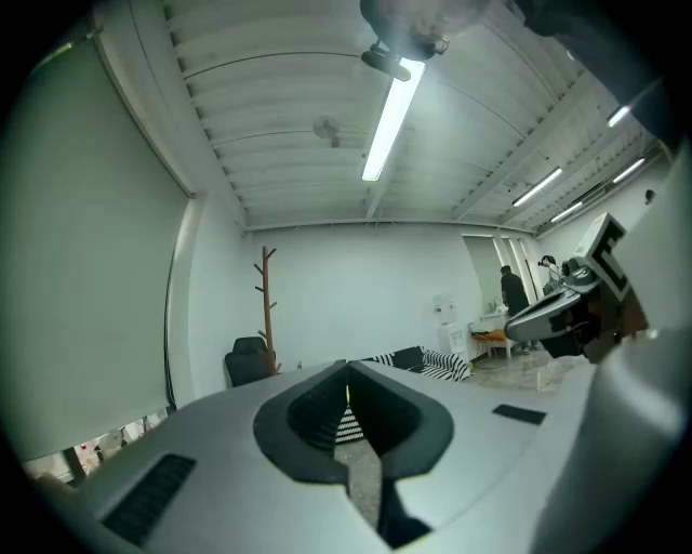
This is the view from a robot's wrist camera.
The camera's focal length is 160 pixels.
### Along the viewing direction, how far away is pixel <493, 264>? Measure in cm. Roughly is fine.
317 centimeters

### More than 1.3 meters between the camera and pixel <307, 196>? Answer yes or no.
yes

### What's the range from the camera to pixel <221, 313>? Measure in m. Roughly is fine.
1.55 meters

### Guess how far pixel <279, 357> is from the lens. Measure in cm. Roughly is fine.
202 centimeters

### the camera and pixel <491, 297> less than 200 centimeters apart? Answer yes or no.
no

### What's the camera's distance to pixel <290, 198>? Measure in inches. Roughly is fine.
88 inches

